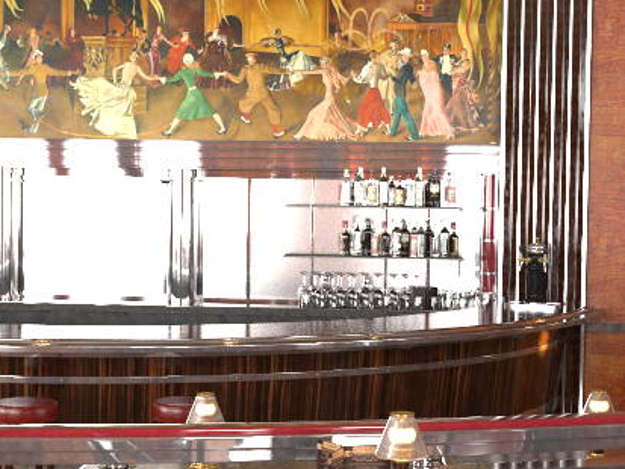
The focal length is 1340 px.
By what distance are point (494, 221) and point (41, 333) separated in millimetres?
3981

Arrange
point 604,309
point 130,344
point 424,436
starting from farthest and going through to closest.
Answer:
point 604,309 → point 130,344 → point 424,436

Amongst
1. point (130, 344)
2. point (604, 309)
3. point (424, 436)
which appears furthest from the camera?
point (604, 309)

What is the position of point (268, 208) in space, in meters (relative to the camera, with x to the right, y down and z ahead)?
(-0.34, -0.21, 10.42)

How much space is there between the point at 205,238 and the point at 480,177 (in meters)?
2.18

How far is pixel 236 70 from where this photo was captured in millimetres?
10189

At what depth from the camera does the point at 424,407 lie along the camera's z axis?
8270mm

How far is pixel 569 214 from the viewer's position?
9823 mm

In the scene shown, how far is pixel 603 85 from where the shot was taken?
9767 millimetres

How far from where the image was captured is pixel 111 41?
10.2 m

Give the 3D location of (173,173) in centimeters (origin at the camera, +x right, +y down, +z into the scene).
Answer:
(-107, -47, 1024)

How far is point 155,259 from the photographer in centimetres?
1048

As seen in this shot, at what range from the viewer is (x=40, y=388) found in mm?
7386

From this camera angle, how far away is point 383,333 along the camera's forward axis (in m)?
7.83

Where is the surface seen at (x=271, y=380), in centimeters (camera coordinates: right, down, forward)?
(-23, 84, 767)

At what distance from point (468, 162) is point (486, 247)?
0.65 metres

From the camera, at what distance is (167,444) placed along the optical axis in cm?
345

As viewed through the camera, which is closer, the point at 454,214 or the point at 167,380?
the point at 167,380

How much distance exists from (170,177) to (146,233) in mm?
515

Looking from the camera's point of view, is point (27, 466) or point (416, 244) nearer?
point (27, 466)

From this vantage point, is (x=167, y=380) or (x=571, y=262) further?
(x=571, y=262)

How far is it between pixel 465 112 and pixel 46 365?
413 cm

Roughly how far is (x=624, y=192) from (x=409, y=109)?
5.54 ft
